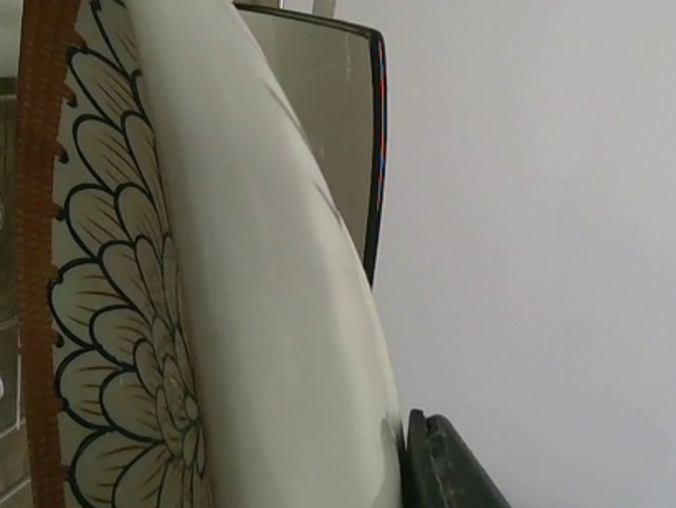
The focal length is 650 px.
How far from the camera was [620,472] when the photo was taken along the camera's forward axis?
56.2cm

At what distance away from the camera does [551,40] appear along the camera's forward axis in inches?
18.81

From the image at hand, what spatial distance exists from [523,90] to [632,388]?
26.2 centimetres

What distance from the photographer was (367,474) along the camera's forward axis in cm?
6.7

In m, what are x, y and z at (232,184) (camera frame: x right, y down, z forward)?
(-0.011, -0.007, 0.067)

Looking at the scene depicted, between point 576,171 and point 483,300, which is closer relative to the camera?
point 576,171

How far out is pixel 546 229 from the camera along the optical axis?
52.2 centimetres

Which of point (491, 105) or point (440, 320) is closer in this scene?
point (491, 105)

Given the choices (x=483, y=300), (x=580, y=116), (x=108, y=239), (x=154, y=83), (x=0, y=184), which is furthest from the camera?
(x=483, y=300)

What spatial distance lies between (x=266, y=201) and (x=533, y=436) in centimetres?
57.0

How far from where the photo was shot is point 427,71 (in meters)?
0.52

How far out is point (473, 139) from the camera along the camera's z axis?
1.712 feet

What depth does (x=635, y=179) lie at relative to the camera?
486 mm

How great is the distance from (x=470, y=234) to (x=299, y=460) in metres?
0.50

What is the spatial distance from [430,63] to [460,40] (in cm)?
3.0

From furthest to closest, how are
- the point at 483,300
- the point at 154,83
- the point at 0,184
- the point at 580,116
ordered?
the point at 483,300
the point at 580,116
the point at 0,184
the point at 154,83

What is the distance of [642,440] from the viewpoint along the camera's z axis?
0.55 m

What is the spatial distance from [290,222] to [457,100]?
1.560 feet

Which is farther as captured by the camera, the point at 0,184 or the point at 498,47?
the point at 498,47

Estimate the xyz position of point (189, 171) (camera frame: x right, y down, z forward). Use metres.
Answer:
(-0.015, -0.009, 0.067)

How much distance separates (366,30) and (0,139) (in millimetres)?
207

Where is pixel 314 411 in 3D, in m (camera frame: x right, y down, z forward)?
(-0.002, 0.016, 0.065)

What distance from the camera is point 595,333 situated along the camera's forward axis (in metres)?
0.53
